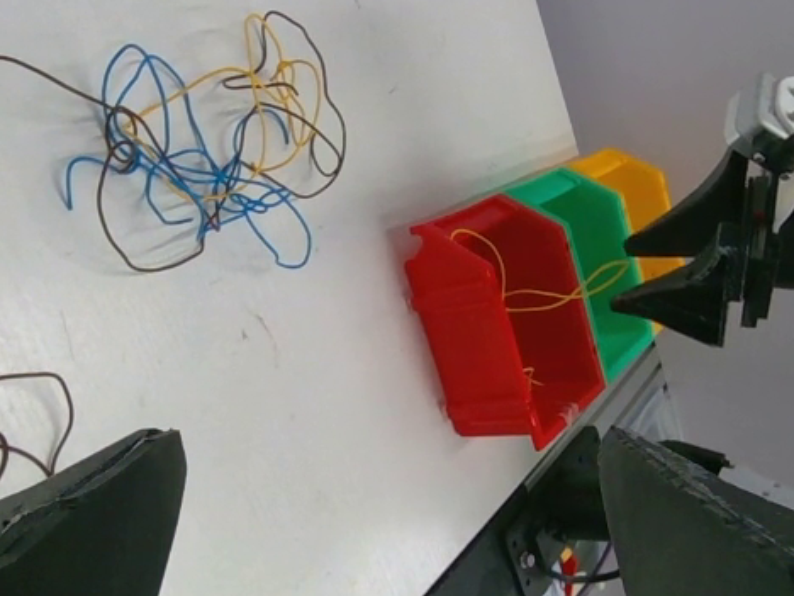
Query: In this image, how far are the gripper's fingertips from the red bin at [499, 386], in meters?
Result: 0.394 meters
